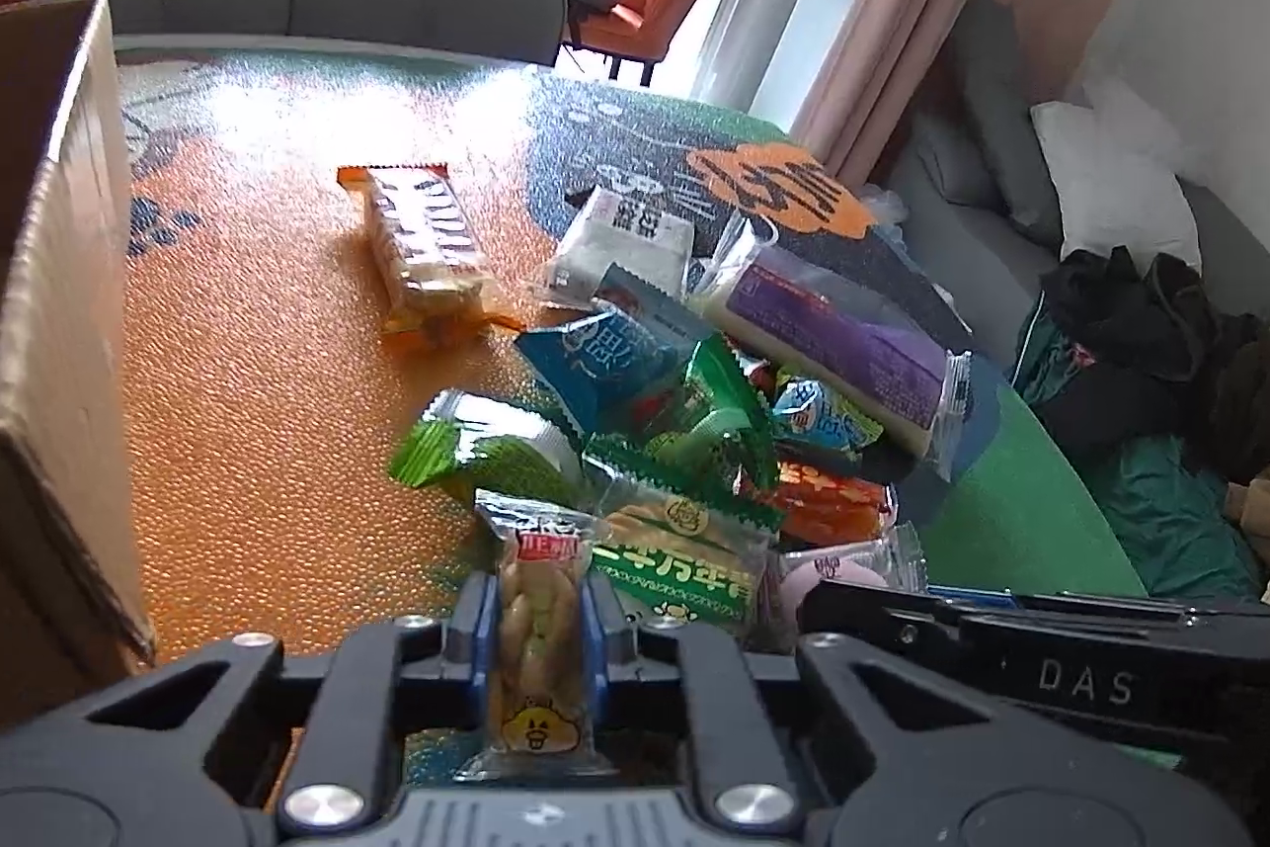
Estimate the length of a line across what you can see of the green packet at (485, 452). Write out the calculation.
Real size ≈ 4.8 cm
Endpoints: (411, 429), (582, 484)
Size in pixels = √((582 − 411)² + (484 − 429)²) = 180 px
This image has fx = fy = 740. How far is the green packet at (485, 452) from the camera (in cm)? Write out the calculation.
Depth = focal length × real size ÷ size in pixels = 740 × 4.8 ÷ 180 = 19.7 cm
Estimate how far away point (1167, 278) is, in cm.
118.1
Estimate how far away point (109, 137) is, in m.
0.173
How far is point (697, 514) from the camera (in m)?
0.195
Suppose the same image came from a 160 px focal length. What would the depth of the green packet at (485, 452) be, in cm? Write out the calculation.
Depth = focal length × real size ÷ size in pixels = 160 × 4.8 ÷ 180 = 4.3 cm
